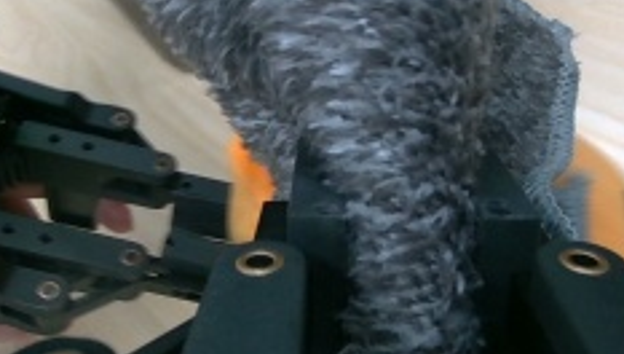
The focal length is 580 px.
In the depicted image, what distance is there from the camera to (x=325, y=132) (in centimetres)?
8.0

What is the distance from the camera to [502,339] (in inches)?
3.23

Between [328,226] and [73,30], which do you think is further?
[73,30]

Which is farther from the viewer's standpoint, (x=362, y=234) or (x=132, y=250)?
(x=132, y=250)

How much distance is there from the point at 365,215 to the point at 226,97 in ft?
0.107

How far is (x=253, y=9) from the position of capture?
82 millimetres

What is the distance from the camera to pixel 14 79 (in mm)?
193

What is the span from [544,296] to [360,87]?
0.113 ft

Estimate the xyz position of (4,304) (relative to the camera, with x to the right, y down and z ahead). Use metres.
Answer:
(-0.082, 0.034, 0.161)

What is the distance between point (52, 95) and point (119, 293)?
0.233 feet

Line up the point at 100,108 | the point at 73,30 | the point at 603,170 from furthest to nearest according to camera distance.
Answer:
1. the point at 73,30
2. the point at 100,108
3. the point at 603,170

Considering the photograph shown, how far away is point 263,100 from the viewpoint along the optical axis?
0.093 m

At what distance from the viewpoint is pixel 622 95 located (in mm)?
262

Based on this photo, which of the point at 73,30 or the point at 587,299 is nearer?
the point at 587,299

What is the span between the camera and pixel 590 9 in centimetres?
29.1

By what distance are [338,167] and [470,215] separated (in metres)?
0.019

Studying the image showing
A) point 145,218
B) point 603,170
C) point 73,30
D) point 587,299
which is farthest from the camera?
point 73,30

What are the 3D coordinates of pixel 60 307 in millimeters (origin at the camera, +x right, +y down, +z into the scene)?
(-67, 34, 162)

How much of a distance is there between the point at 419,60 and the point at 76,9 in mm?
388

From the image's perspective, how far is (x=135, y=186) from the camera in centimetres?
19.8

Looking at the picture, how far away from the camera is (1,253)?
166mm

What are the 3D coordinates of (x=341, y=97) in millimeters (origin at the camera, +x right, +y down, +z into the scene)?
(4, -11, 78)

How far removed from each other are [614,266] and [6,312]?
0.155m
